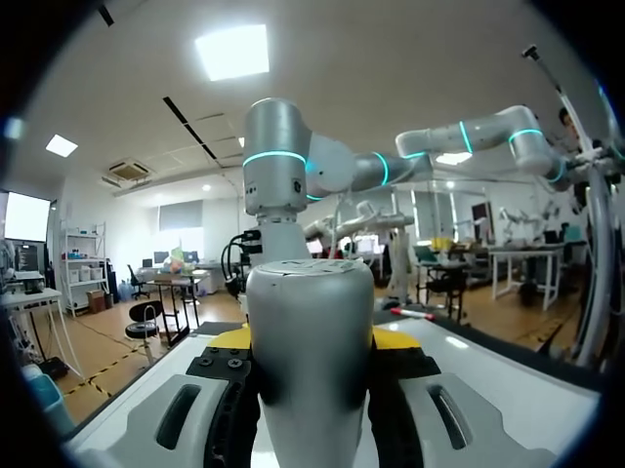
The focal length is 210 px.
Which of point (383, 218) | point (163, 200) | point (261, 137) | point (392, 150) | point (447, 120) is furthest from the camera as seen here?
point (163, 200)

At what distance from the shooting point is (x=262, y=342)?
0.07 m

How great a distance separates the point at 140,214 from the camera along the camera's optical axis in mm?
3824

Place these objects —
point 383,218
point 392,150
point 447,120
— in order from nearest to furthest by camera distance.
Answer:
point 383,218
point 447,120
point 392,150

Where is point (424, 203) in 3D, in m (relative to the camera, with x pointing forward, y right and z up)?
(4.562, 2.631, 0.936)

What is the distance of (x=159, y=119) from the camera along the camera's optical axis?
1635mm

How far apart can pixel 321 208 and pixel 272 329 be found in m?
4.65

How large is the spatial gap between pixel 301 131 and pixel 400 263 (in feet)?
6.62

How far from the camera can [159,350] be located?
4.691 ft

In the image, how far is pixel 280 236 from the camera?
0.28 metres

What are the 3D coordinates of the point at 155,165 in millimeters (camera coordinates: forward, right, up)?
(2699, -2917, 1374)

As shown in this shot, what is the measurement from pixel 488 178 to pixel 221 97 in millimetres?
5778

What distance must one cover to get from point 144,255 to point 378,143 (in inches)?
226.50

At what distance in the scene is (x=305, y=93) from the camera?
6.094 ft

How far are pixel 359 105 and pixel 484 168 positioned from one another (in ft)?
11.97

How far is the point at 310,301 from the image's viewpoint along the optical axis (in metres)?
0.07

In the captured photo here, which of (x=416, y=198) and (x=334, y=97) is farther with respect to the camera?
(x=416, y=198)

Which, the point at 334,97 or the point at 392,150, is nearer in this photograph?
the point at 334,97

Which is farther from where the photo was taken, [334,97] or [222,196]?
[222,196]

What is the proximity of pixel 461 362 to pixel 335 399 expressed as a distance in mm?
313

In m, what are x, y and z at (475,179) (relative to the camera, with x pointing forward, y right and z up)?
(3.949, 3.987, 1.556)

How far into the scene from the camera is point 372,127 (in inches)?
102.94

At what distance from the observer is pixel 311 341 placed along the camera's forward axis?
6.4cm
